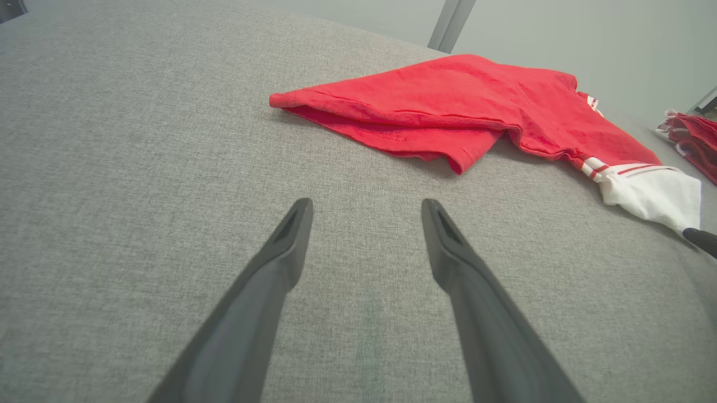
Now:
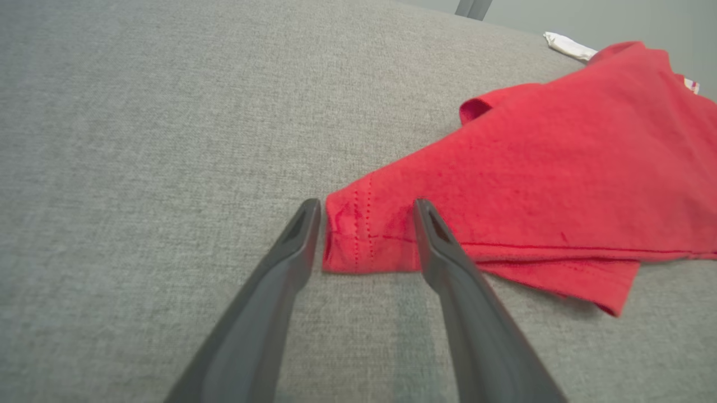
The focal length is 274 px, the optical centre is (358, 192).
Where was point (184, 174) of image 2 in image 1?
[232, 101]
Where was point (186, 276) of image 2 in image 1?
[235, 142]
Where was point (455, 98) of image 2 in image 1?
hidden
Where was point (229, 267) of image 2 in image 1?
[258, 141]
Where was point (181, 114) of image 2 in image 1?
[228, 74]
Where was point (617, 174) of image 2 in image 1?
[476, 115]
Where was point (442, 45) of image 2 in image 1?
[398, 58]
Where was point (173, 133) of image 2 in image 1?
[224, 82]
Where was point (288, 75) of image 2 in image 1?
[292, 63]
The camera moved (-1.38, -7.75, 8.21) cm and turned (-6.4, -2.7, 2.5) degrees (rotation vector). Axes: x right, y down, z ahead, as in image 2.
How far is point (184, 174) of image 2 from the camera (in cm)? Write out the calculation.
In image 1: (232, 101)
Lens distortion: small
With the camera's turn undone = (232, 101) rotated by (6.4, 2.7, -2.5) degrees = (238, 73)
Disparity in y = 73 - 174 = -101 px
Pixels from centre = 73 - 192 = -119 px
Depth = (focal length × move down - pixels from centre × move ahead) / disparity = (274 × (-7.75) - (-119) × 8.21) / (-101) = (-2123.5 - (-976.99)) / (-101) = -1146.51 / (-101) = 11.4 cm
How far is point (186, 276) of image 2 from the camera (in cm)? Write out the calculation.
In image 1: (235, 142)
Lens distortion: small
With the camera's turn undone = (235, 142) rotated by (6.4, 2.7, -2.5) degrees = (245, 116)
Disparity in y = 116 - 276 = -160 px
Pixels from centre = 116 - 192 = -76 px
Depth = (focal length × move down - pixels from centre × move ahead) / disparity = (274 × (-7.75) - (-76) × 8.21) / (-160) = (-2123.5 - (-623.96)) / (-160) = -1499.54 / (-160) = 9.4 cm
